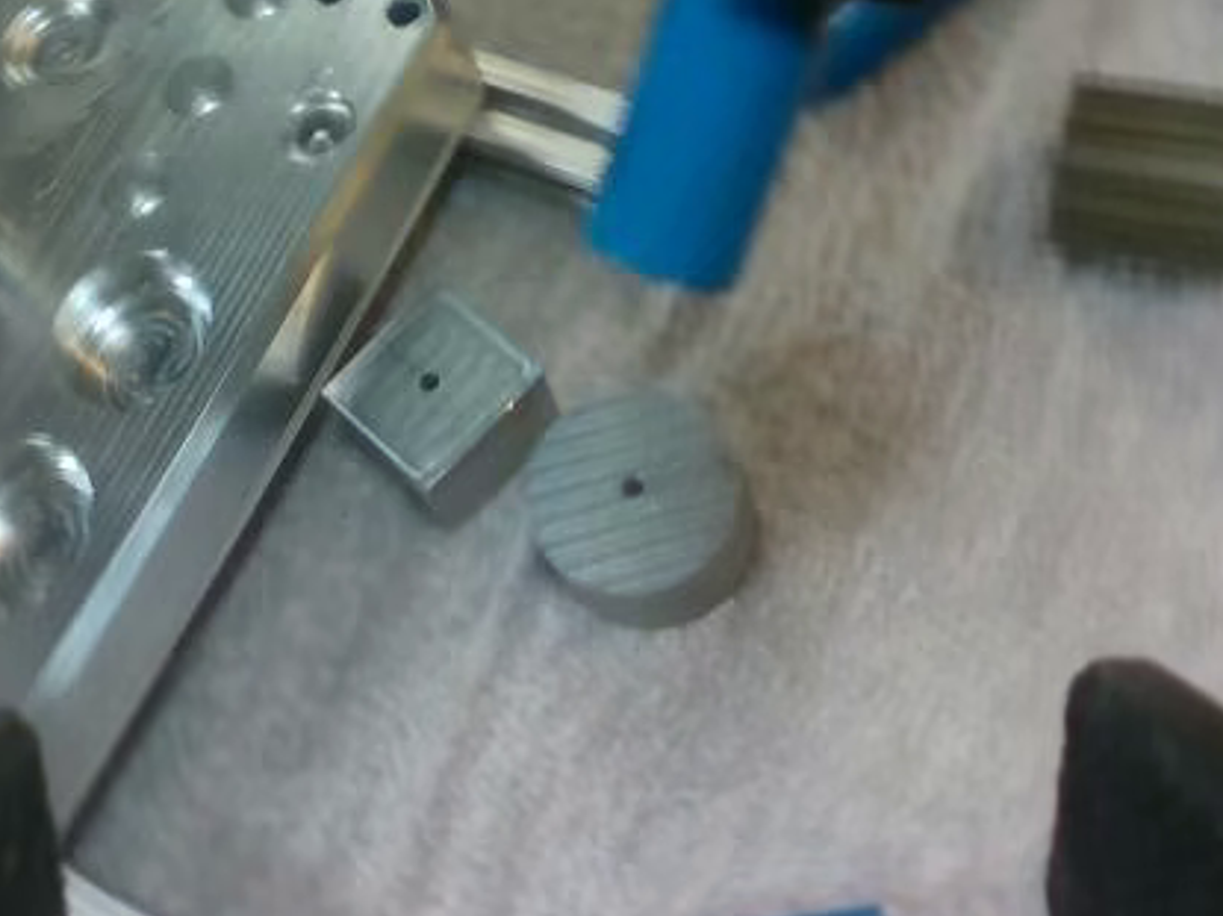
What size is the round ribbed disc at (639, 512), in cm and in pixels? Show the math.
Actual span: about 5.2 cm
Endpoints: (587, 408), (691, 616)
Apparent span = sqrt((691 - 587)^2 + (616 - 408)^2) = 233 px
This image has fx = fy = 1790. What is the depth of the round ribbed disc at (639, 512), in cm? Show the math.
Distance = focal length * actual span / apparent span = 1790 * 5.2 / 233 = 39.9 cm
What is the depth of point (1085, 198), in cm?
40.1
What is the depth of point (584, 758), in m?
0.41
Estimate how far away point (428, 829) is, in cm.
40.7
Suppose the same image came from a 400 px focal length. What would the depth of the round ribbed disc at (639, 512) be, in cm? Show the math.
Distance = focal length * actual span / apparent span = 400 * 5.2 / 233 = 8.9 cm
